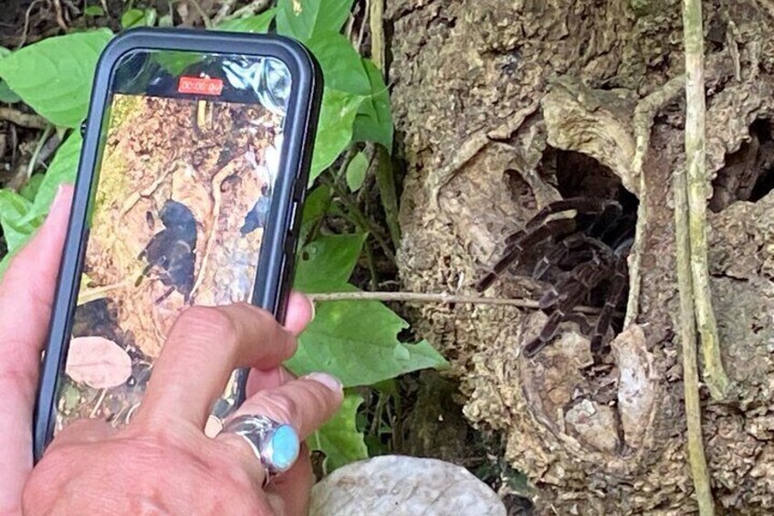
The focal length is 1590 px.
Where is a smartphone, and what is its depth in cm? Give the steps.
Location: (175, 208)
Edges: (36, 457), (252, 36)
Span in the image = √((252 − 36)² + (457 − 36)²) = 473 px
Real span ≈ 17.0 cm
Depth = focal length × real span / span in the image = 1590 × 17.0 / 473 = 57.1 cm
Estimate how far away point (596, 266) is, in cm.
64.1
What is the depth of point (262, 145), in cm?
56.9
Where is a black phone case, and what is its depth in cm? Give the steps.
Location: (281, 196)
Edges: (33, 448), (292, 43)
Span in the image = √((292 − 33)² + (448 − 43)²) = 481 px
Real span ≈ 17.1 cm
Depth = focal length × real span / span in the image = 1590 × 17.1 / 481 = 56.5 cm
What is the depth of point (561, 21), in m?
0.649
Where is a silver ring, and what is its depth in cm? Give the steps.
Location: (267, 441)
Edges: (235, 417), (294, 462)
Span in the image = √((294 − 235)² + (462 − 417)²) = 74 px
Real span ≈ 2.3 cm
Depth = focal length × real span / span in the image = 1590 × 2.3 / 74 = 49.4 cm
